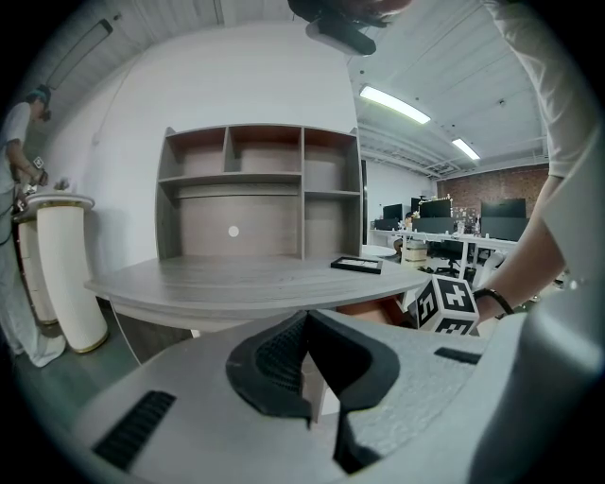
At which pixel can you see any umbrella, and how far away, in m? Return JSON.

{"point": null, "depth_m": null}

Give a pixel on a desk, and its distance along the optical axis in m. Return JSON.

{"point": [237, 279], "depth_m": 0.35}

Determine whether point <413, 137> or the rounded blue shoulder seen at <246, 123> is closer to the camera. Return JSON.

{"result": null}

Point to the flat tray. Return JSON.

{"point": [356, 266]}

